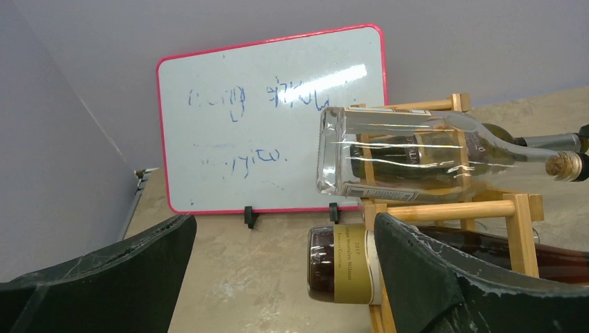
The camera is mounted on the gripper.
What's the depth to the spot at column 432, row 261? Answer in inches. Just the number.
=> 3.4
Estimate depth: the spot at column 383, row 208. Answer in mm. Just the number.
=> 234
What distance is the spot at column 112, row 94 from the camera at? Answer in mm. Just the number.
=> 605
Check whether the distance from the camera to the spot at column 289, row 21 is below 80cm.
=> yes
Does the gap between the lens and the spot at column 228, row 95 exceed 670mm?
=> no
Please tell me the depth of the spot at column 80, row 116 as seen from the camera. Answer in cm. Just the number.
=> 59.4
